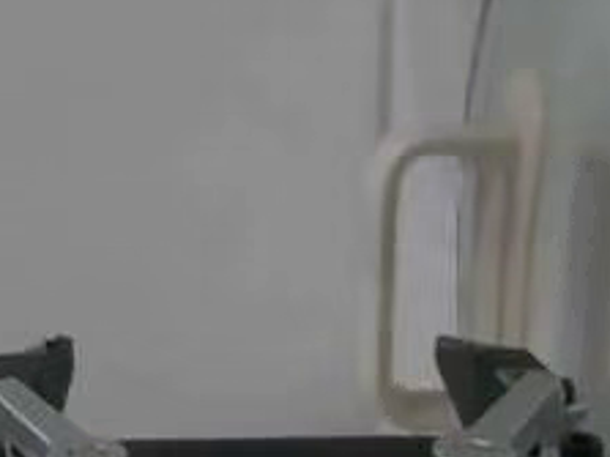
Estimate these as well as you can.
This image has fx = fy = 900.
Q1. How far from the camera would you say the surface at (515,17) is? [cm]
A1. 33.8 cm

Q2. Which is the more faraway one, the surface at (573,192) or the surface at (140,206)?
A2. The surface at (140,206)

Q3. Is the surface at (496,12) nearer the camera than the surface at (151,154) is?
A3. Yes

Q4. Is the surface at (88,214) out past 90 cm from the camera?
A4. No

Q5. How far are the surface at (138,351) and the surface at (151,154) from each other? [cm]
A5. 14.0 cm

